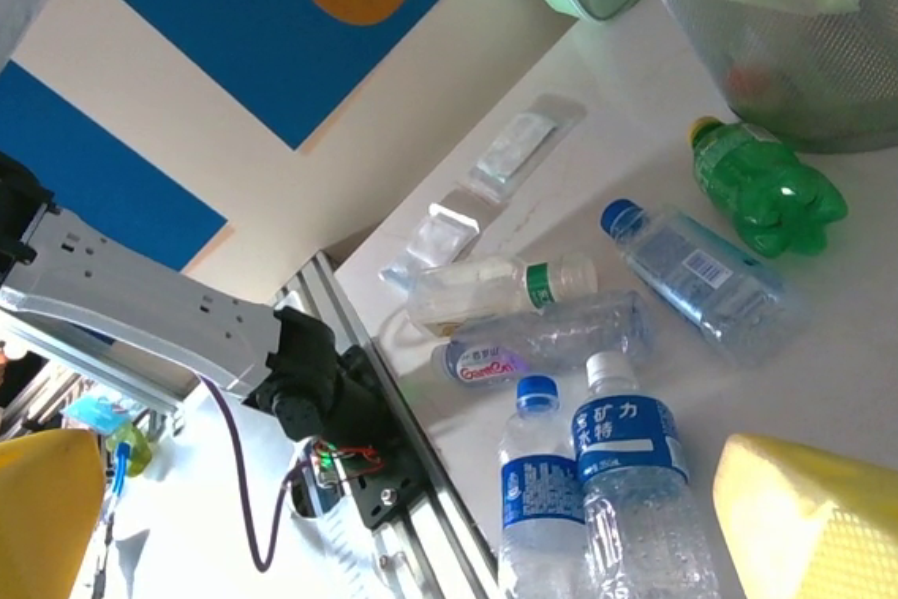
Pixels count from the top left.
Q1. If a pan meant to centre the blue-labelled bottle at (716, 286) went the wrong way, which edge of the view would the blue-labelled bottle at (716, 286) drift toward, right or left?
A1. right

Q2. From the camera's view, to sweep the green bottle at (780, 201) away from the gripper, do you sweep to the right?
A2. yes

